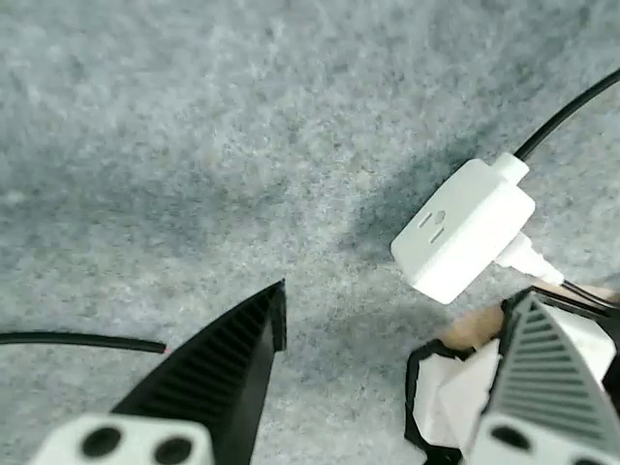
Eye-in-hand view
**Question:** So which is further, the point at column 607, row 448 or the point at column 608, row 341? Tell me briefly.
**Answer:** The point at column 608, row 341, I'd say.

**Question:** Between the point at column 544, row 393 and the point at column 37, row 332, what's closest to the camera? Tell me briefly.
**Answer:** The point at column 544, row 393 is nearer the lens.

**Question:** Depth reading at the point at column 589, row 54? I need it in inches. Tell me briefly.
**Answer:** Around 5.8 inches.

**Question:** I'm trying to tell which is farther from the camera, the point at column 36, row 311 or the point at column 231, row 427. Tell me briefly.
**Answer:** The point at column 36, row 311 sits farther back.

